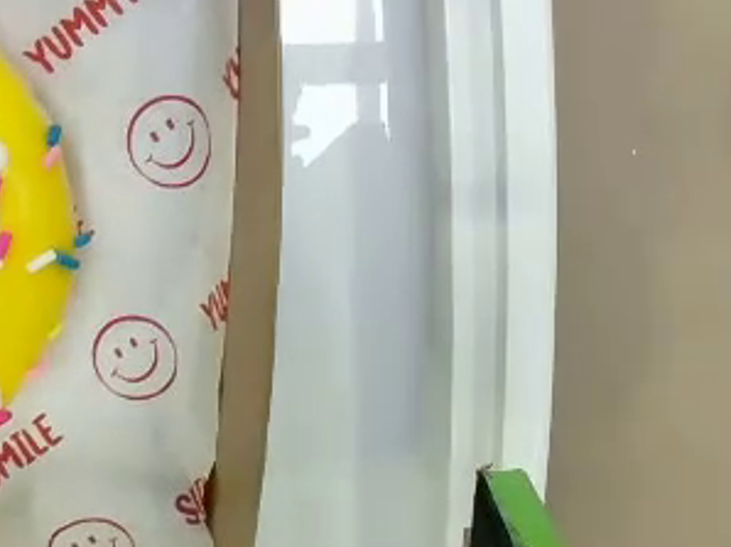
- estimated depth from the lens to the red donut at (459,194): Not in the image
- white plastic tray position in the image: (455,128)
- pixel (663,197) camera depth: 18.5 centimetres
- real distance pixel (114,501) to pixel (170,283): 5.0 centimetres
